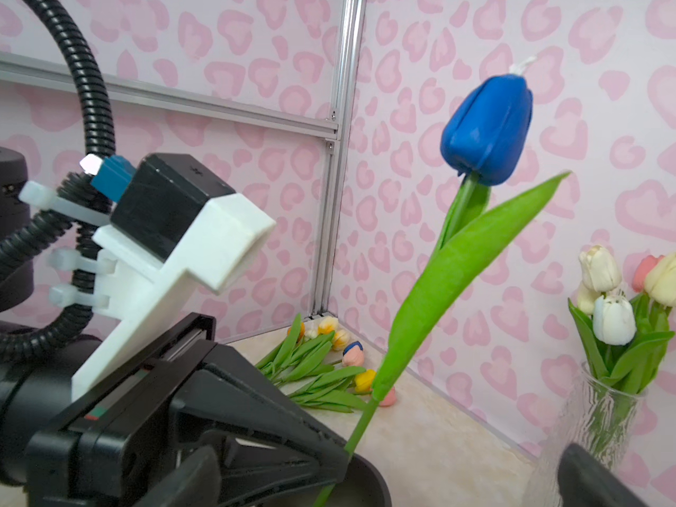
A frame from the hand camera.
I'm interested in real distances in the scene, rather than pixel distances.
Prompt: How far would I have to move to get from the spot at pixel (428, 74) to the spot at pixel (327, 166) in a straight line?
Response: ~28.4 cm

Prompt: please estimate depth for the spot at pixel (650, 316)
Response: ~29.8 cm

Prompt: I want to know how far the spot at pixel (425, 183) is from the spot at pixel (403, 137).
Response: ~10.0 cm

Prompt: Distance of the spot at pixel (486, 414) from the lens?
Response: ~58.0 cm

